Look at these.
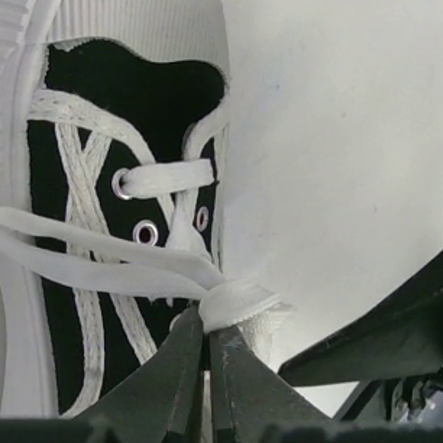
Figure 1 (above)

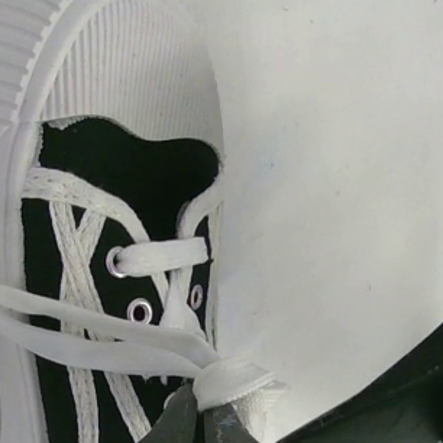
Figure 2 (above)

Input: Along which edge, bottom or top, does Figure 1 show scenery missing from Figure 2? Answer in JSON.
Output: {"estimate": "bottom"}
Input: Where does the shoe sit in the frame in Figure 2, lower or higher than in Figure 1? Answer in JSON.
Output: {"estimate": "lower"}
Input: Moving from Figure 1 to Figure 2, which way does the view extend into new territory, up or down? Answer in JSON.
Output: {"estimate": "up"}
